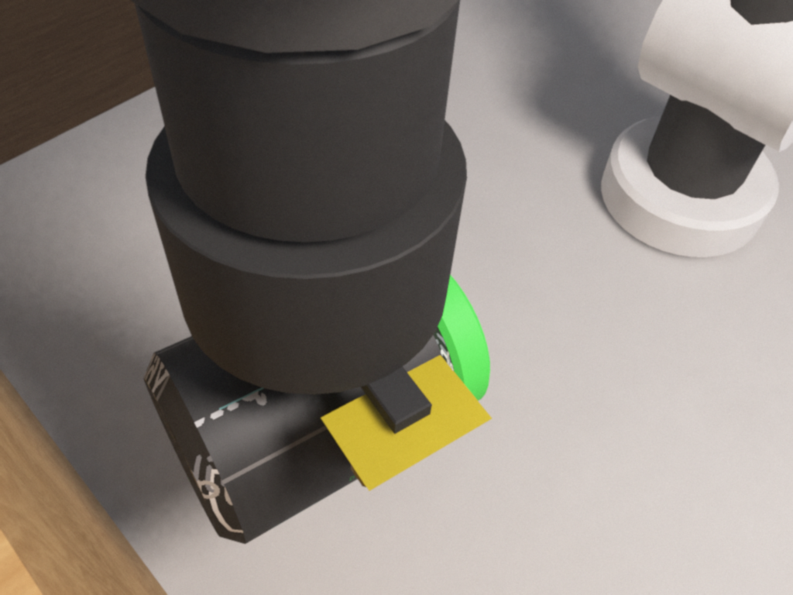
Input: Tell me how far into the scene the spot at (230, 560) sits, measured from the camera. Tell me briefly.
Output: The spot at (230, 560) is at a depth of 35.7 cm.
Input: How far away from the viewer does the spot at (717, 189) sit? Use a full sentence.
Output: From where the picture was taken, the spot at (717, 189) is about 45.4 cm away.
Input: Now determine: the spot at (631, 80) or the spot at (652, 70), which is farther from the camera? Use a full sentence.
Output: Of the pair the spot at (631, 80) and the spot at (652, 70), the one farther out is the spot at (631, 80).
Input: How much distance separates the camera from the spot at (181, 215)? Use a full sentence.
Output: In camera coordinates, the spot at (181, 215) has a depth of 15.5 cm.
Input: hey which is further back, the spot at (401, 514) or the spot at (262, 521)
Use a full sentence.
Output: Between the spot at (401, 514) and the spot at (262, 521), the object deeper in the scene is the spot at (401, 514).
